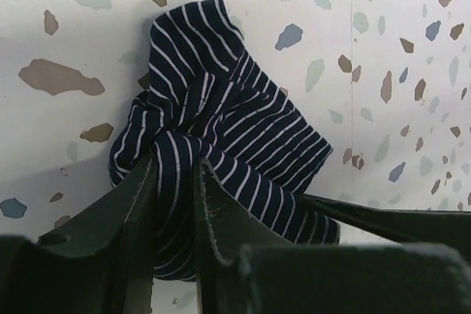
Can you confirm the jaws are lined up with the striped cloth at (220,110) to within 0.033 m?
=> Yes.
From the fingertips, how far forward (along the gripper axis) is the striped cloth? Use m. Leave out the unit.
=> 0.025
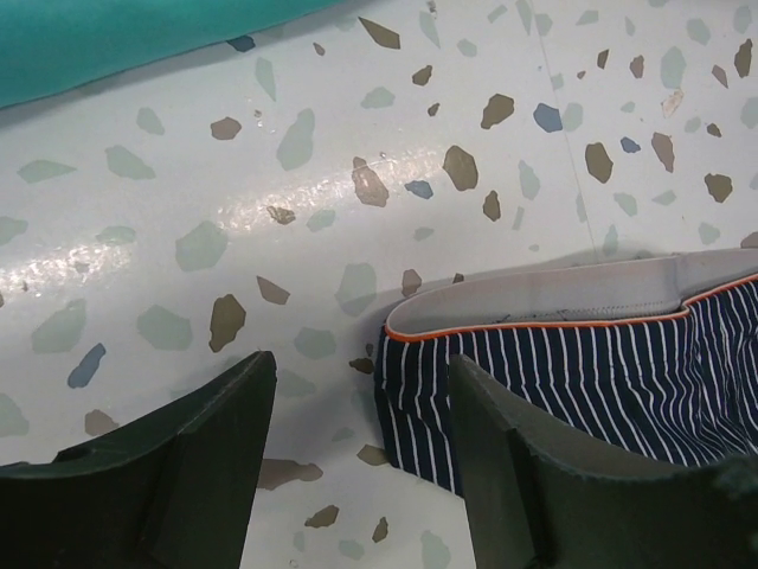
Can you confirm the jaws are lined up with the underwear at (569,379) to within 0.04 m?
=> No.
From the fingertips, how far forward (along the gripper axis) is the underwear at (569,379)? Use m. Leave out the unit.
=> 0.016
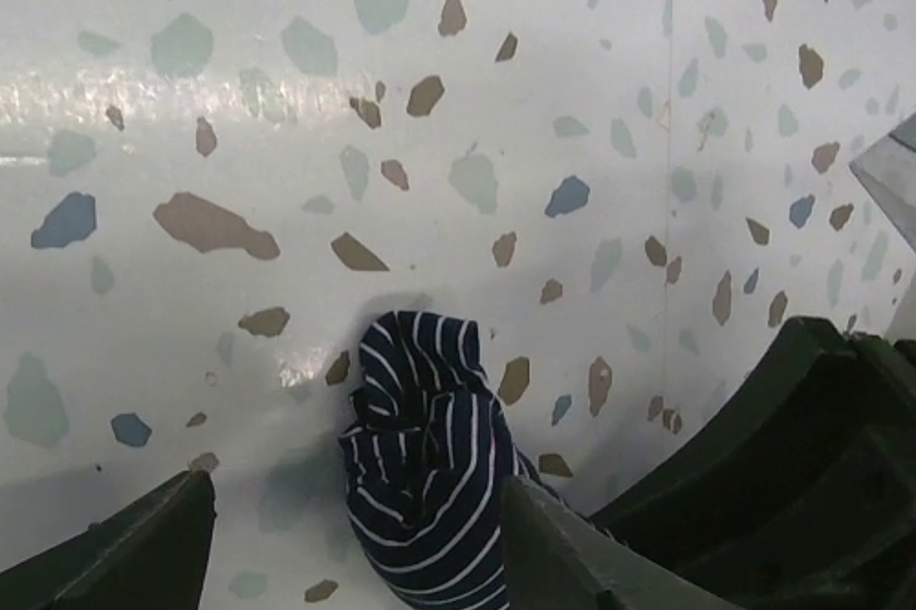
Can you confirm the jaws are lined up with the underwear at (429,477) to within 0.05 m?
=> Yes.
From the fingertips, how far forward (along the gripper axis) is the underwear at (429,477)? Use m. Leave out the unit.
=> 0.018
